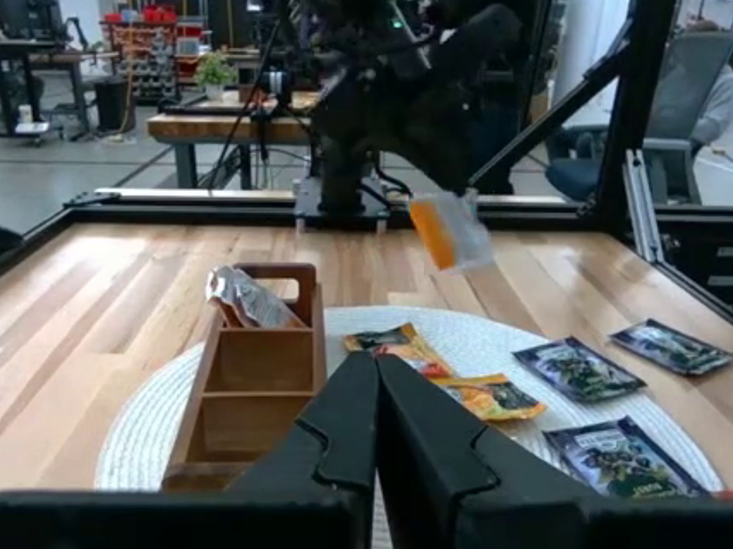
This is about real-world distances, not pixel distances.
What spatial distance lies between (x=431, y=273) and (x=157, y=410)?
33.5cm

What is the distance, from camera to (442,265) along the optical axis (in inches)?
16.75

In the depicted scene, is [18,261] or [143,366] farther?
[18,261]

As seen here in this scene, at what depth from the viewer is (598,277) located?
2.003 ft

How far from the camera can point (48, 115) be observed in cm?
420.9

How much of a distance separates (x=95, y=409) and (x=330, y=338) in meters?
0.19

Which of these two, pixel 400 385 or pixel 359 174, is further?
pixel 359 174

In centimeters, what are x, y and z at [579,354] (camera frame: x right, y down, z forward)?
(16.9, 6.4, 45.1)

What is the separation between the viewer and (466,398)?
380 millimetres

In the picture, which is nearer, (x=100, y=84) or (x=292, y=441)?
(x=292, y=441)

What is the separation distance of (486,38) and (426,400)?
347 mm

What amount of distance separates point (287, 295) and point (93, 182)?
320.5 cm

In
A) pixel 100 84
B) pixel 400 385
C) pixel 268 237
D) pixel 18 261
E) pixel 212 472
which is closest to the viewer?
pixel 400 385

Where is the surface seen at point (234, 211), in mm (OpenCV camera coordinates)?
(-180, -84, 747)

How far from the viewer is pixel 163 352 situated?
1.433ft

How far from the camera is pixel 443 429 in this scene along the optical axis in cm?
7.3

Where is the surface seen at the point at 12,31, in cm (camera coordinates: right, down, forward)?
(-252.8, -173.6, 382.5)

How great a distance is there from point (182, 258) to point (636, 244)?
21.69 inches

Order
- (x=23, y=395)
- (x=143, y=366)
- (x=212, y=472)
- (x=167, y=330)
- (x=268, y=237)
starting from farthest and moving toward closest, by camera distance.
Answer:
(x=268, y=237)
(x=167, y=330)
(x=143, y=366)
(x=23, y=395)
(x=212, y=472)

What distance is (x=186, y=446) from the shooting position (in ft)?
0.84

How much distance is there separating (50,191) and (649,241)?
10.550 feet

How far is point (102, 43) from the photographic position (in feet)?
12.48

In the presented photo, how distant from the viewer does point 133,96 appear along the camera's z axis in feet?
12.47
